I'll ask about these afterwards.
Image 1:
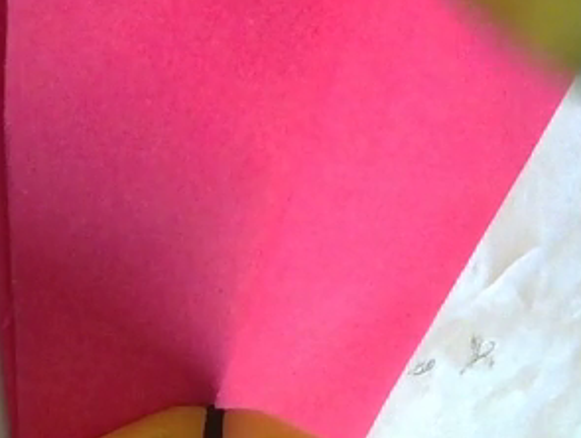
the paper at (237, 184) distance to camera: 84 millimeters
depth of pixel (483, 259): 129 millimeters
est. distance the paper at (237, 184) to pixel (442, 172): 37 millimeters
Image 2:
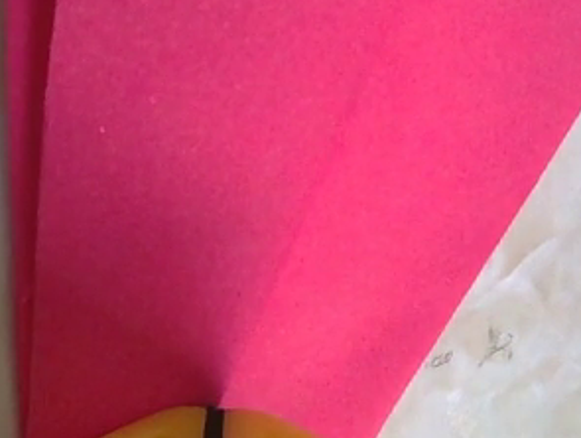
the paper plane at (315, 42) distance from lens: 84 millimeters
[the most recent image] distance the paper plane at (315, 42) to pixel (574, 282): 89 millimeters
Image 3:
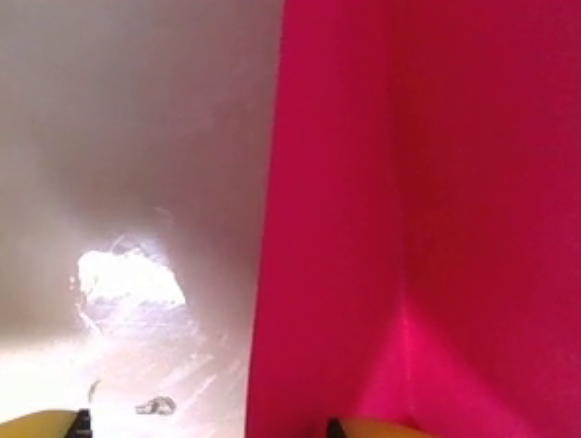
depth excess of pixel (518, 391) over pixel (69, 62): 29 millimeters
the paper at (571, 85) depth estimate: 101 millimeters
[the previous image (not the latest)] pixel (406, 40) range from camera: 94 millimeters
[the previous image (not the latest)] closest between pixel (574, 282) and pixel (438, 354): pixel (438, 354)
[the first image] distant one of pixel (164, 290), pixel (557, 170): pixel (557, 170)
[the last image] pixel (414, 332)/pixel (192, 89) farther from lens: pixel (414, 332)
